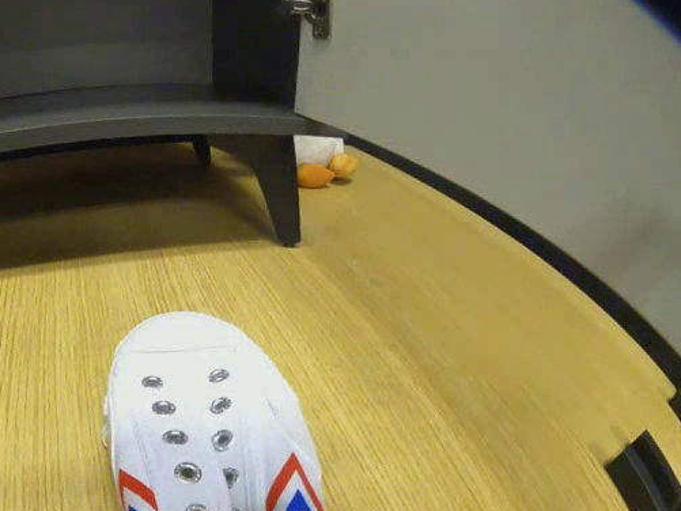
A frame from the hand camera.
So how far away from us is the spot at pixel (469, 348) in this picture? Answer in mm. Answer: Looks like 297 millimeters.
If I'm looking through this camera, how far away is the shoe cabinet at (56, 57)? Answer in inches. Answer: Roughly 15.0 inches.
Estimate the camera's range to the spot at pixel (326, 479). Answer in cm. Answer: About 17.3 centimeters.
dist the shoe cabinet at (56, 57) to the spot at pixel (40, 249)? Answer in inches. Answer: About 11.1 inches apart.
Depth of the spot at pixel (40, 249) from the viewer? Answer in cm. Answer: Close to 28.2 centimeters.
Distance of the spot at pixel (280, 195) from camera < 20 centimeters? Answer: No
